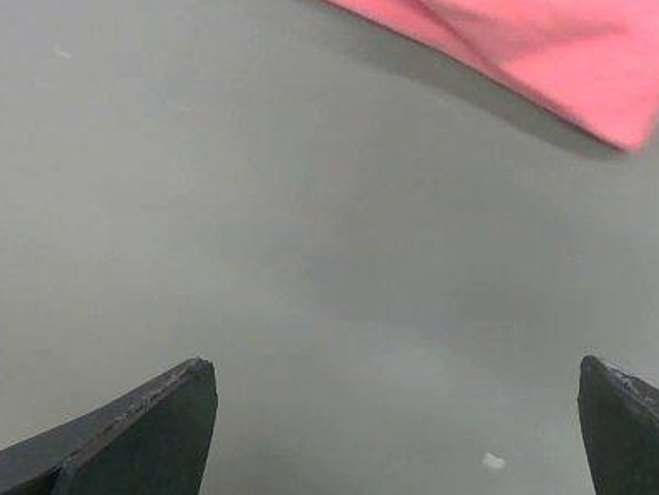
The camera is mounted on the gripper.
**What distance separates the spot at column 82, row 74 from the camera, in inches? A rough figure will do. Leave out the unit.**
11

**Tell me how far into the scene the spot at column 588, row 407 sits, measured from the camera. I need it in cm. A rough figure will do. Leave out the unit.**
14

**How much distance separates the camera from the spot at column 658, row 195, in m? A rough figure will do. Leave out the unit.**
0.19

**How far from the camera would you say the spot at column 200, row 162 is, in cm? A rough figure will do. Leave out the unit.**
25

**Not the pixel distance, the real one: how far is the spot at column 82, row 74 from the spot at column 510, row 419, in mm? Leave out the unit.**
209

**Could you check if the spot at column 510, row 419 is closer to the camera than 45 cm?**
yes

